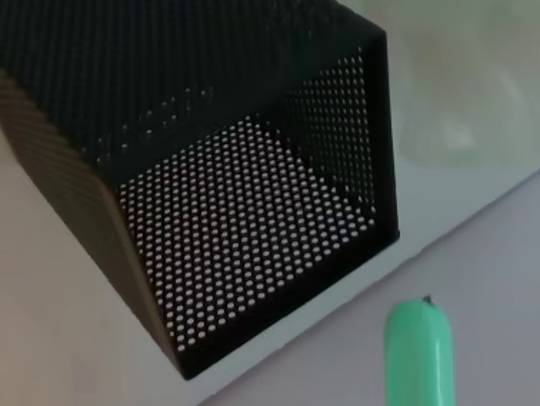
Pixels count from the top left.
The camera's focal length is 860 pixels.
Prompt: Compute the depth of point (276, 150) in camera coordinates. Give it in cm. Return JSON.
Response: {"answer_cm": 26.1}

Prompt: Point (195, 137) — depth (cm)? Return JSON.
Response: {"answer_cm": 17.7}

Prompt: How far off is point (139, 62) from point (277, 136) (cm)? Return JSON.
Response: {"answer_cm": 7.4}

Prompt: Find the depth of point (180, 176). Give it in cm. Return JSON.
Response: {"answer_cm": 26.0}

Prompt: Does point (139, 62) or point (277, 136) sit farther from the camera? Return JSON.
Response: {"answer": "point (277, 136)"}

